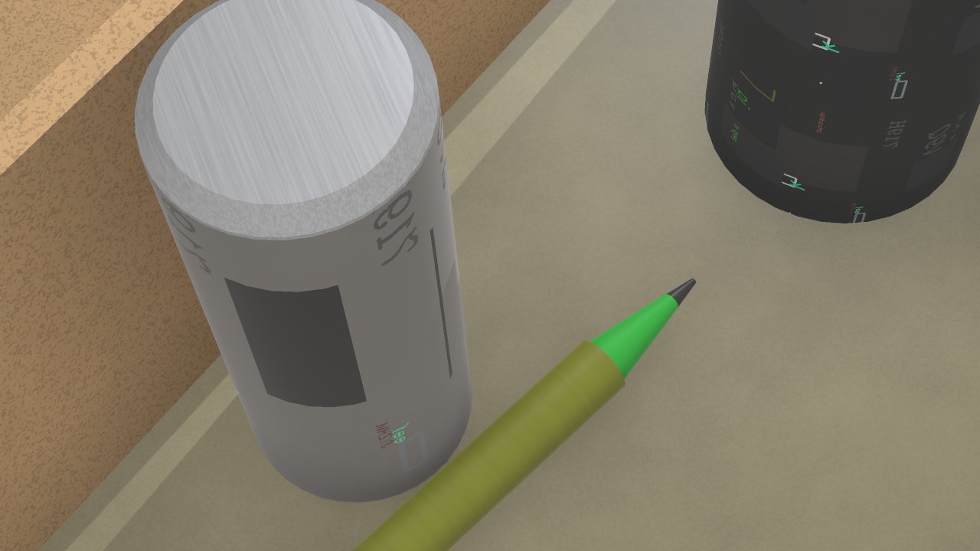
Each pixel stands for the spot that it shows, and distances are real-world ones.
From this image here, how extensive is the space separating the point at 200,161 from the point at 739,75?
15.5cm

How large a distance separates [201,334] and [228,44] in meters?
0.121

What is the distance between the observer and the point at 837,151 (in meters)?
0.394

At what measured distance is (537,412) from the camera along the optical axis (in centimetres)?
39.2

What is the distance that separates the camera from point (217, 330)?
336mm

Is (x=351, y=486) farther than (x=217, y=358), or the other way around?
(x=217, y=358)

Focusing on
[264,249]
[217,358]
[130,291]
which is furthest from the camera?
[217,358]

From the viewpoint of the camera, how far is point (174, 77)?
29.4 cm

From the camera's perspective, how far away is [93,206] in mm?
333

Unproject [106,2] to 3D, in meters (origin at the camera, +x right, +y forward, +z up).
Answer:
(-0.105, 0.466, 0.075)

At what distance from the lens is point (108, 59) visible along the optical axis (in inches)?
12.35

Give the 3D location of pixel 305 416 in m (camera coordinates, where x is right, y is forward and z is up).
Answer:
(-0.038, 0.351, -0.029)

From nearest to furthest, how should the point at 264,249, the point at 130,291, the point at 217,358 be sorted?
the point at 264,249
the point at 130,291
the point at 217,358

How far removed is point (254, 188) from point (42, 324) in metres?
0.082

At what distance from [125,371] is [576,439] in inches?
4.19

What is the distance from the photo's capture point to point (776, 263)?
0.424 meters

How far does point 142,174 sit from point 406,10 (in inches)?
3.39

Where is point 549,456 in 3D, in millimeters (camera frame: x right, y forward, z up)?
(14, 396, -42)

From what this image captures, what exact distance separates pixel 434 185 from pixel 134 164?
2.77 inches

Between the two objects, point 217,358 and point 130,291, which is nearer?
point 130,291

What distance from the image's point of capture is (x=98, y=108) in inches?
12.44

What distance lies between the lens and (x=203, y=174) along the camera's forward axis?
0.933 ft
